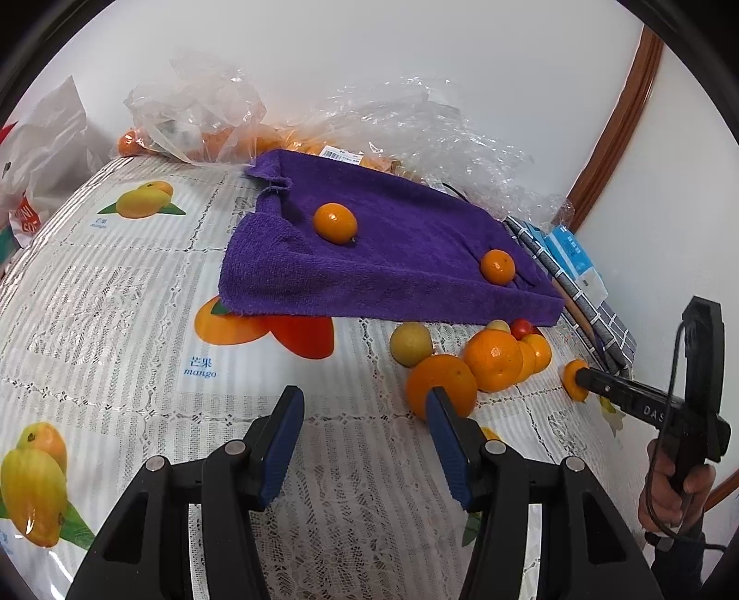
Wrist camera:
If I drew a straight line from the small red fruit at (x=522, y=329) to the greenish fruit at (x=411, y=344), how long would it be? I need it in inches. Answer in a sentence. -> That's roughly 5.3 in.
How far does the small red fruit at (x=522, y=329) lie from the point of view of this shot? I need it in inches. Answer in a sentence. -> Its depth is about 9.1 in.
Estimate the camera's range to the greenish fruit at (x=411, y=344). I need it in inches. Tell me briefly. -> Roughly 6.4 in from the viewpoint.
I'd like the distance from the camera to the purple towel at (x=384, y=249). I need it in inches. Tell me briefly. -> Roughly 9.9 in from the viewpoint.
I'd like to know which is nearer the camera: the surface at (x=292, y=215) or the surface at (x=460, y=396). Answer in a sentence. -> The surface at (x=460, y=396) is closest.
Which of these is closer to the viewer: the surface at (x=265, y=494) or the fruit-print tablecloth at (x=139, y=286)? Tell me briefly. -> The surface at (x=265, y=494), it seems.
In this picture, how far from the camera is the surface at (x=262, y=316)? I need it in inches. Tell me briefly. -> About 6.2 in.
